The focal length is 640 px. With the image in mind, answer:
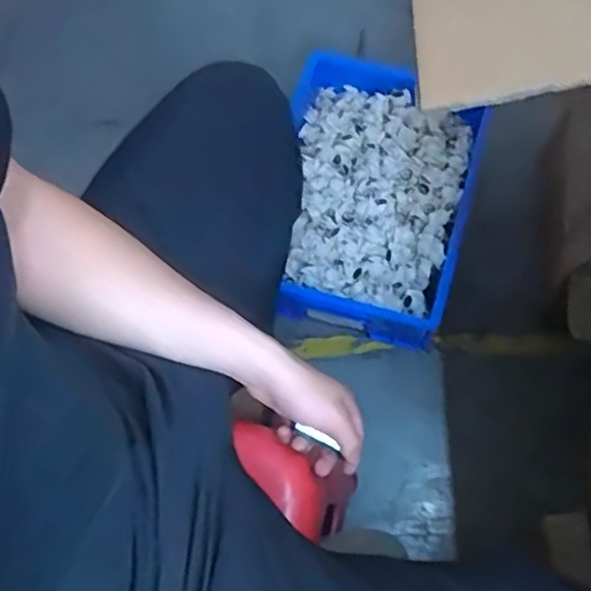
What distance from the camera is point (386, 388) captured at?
1081 mm

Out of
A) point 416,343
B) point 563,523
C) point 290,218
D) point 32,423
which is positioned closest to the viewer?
point 32,423

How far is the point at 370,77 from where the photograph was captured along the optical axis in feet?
3.954

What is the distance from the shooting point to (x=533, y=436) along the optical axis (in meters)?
0.987

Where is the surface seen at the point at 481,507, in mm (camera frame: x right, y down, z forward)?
(304, 345, 1012)

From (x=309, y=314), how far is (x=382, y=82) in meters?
0.446

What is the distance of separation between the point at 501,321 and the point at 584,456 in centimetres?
27.2

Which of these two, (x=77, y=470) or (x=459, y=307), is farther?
(x=459, y=307)

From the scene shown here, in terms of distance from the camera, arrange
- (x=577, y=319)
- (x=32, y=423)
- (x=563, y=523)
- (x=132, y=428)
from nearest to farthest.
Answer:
(x=32, y=423)
(x=132, y=428)
(x=563, y=523)
(x=577, y=319)

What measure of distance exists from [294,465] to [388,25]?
1238 mm

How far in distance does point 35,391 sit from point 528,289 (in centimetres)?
89.0

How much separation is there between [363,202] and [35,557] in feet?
2.831

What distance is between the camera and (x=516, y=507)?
0.984 metres

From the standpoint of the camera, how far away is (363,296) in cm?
105.6

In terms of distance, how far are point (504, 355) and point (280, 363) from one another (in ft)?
2.155

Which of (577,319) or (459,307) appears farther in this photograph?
(459,307)

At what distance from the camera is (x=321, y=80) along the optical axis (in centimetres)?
124.4

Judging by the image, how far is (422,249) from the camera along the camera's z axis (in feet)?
3.488

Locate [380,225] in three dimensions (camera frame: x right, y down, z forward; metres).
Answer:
(0.143, -0.117, 1.074)

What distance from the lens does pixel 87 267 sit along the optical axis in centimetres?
51.2

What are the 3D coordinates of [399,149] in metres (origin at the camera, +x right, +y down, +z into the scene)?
(0.183, -0.256, 1.129)

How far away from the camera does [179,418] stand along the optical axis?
0.519 meters

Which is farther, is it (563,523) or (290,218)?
(563,523)
